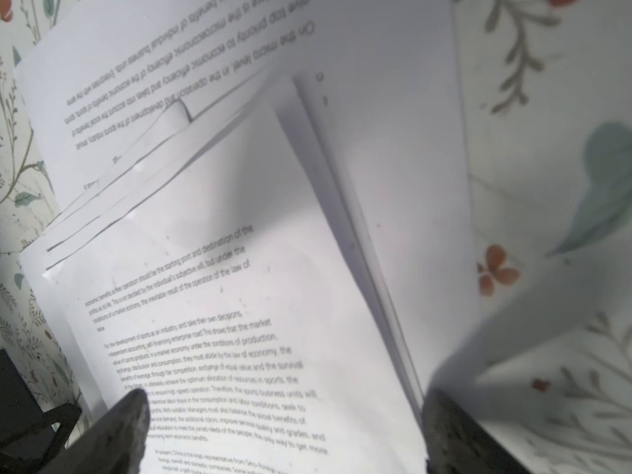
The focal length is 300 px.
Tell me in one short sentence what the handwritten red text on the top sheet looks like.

The text on the top sheet is printed in dark type, not handwritten in red.

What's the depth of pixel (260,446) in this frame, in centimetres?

14 cm

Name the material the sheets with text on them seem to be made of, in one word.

Paper

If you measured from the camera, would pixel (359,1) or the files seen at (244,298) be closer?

pixel (359,1)

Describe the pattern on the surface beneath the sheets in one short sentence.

It has a floral pattern of reddish-orange flowers and green leaves on a pale background.

